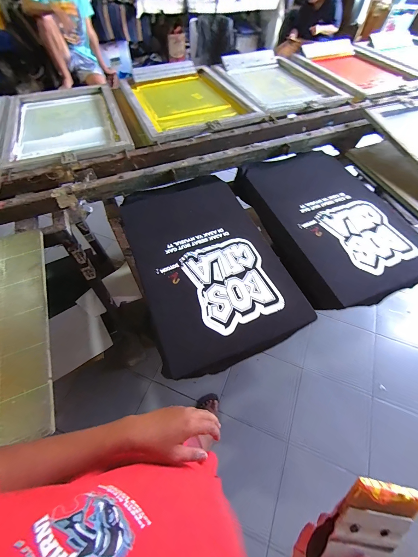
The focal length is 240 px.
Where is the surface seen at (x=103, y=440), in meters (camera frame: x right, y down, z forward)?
(-0.154, 0.237, 0.351)

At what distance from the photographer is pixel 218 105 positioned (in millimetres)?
1122

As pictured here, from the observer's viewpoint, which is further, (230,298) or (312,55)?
(312,55)

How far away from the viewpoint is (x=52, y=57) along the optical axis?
1.842 m

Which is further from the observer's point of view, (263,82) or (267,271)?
(263,82)

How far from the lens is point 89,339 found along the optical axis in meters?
1.220

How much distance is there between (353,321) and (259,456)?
990 mm

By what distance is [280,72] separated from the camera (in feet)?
4.226

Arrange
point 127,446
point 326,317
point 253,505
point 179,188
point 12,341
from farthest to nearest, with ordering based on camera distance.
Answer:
1. point 326,317
2. point 253,505
3. point 179,188
4. point 12,341
5. point 127,446

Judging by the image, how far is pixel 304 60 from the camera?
1408 mm

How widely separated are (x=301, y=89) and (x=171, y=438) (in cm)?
154.3

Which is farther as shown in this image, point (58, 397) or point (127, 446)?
point (58, 397)

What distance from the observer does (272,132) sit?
3.380ft

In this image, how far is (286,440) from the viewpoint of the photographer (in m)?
1.248

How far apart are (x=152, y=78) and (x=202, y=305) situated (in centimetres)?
134.3

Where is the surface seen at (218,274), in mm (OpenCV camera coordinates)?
(28, -11, 689)

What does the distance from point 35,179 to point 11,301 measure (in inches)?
18.13

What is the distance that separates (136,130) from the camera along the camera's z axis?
104.2 centimetres

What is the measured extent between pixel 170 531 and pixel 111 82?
2.878 m

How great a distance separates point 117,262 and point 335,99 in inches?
62.22

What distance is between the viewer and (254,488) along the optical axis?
114.9 centimetres

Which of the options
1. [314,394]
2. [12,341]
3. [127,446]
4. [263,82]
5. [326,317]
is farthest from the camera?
[326,317]

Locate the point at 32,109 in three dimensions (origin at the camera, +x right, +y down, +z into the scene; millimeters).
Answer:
(-797, -764, 1087)
